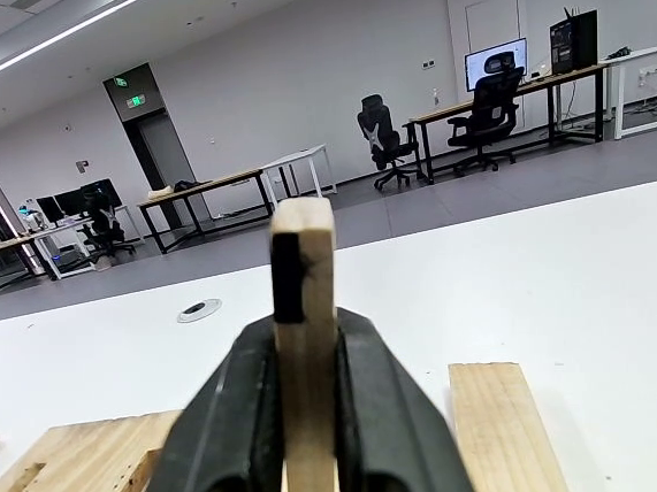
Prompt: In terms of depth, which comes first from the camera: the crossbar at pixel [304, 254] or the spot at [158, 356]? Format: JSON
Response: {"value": "crossbar at pixel [304, 254]"}

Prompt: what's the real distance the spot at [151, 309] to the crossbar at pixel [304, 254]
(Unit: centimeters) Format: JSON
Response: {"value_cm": 45.7}

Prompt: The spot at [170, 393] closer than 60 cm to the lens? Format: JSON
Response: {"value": true}

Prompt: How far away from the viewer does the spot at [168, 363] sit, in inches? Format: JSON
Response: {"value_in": 12.5}

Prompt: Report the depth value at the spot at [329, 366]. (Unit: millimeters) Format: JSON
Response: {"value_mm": 69}

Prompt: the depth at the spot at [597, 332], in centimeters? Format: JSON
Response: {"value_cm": 21.1}

